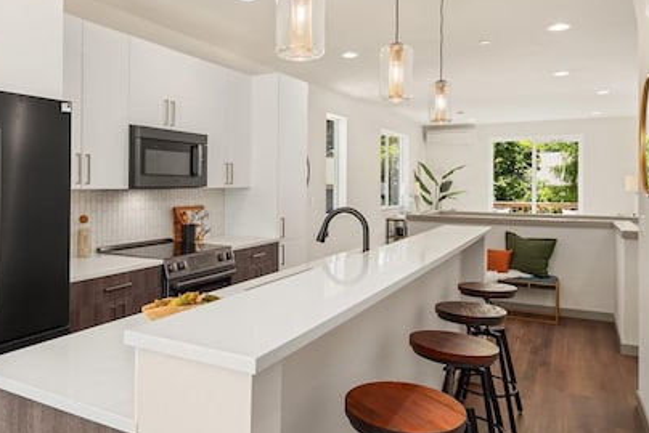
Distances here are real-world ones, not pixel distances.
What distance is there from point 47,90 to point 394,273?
1.90 m

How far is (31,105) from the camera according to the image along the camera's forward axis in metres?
2.33

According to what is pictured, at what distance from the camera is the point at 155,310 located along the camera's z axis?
1638 millimetres

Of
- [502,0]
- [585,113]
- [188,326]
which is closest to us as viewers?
[188,326]

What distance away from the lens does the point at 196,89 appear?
401 centimetres

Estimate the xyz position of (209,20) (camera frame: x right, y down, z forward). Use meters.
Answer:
(-0.86, -1.46, 3.93)

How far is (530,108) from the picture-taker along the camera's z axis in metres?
8.90

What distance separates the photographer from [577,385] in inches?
149

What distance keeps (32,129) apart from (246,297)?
1.56 m

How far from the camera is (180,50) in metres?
4.38

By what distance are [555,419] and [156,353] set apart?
2.83 meters

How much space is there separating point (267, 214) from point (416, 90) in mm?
3195

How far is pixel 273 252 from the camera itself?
181 inches

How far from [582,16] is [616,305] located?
106 inches

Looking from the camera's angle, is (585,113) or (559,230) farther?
(585,113)

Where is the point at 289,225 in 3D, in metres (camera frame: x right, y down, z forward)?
(-0.31, 0.07, 4.79)

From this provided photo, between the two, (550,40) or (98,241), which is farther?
(550,40)

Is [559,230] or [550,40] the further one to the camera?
[559,230]

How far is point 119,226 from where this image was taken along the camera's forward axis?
3.75 meters

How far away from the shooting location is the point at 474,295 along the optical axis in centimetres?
324

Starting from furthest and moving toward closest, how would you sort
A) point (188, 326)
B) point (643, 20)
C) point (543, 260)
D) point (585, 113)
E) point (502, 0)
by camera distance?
1. point (585, 113)
2. point (543, 260)
3. point (502, 0)
4. point (643, 20)
5. point (188, 326)

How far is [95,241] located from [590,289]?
15.3 ft

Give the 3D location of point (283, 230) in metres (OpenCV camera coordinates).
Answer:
(-0.36, 0.11, 4.71)
